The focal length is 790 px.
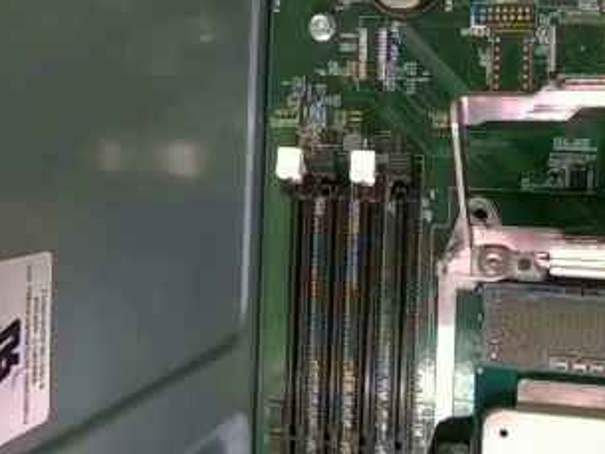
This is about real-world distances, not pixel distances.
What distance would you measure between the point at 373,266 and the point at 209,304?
0.137ft

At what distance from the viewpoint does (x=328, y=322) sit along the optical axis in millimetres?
201

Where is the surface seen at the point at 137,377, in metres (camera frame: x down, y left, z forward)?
(0.029, 0.032, 0.155)

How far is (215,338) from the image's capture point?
0.188 meters

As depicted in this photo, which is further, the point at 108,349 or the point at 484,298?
the point at 484,298

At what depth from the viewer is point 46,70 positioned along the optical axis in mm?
121

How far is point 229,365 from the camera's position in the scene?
0.196m

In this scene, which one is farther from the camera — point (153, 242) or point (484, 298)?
point (484, 298)

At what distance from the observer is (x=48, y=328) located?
12.6cm

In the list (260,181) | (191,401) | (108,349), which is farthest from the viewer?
(260,181)

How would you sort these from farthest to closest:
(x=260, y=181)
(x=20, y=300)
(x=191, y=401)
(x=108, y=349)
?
(x=260, y=181) > (x=191, y=401) > (x=108, y=349) > (x=20, y=300)

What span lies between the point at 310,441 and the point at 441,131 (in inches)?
3.38

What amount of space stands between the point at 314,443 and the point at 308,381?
0.053ft

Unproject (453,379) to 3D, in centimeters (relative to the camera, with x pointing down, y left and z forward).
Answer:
(3.7, -3.7, 19.5)

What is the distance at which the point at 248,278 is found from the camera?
0.202 meters

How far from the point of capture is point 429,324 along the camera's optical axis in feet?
0.640

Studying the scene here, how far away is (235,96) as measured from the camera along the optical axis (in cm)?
18.9

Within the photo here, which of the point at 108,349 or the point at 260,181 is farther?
the point at 260,181

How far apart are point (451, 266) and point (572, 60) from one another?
56 mm

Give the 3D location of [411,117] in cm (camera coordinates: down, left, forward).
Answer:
(-2.7, -2.7, 19.2)

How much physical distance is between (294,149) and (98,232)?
0.064m

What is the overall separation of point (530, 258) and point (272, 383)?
0.242ft

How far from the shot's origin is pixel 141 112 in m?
0.150
